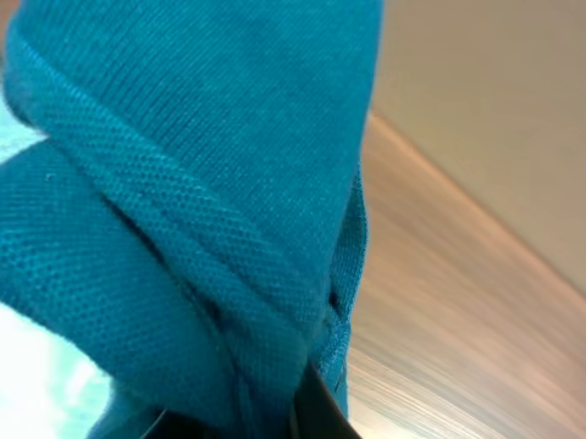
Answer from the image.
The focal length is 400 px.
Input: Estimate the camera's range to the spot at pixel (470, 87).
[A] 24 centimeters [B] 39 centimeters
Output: B
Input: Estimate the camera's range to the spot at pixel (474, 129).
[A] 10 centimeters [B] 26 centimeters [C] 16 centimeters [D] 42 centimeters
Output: D
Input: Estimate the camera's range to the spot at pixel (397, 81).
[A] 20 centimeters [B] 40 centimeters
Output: B
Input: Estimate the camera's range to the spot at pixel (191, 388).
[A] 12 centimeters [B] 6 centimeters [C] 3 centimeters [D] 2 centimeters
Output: B
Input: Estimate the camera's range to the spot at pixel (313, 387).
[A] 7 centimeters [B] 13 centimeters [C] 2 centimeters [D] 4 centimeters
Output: A
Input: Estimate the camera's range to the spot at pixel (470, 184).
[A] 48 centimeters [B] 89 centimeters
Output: A
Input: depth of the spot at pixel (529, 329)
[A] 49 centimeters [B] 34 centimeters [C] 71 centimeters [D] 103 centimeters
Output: A
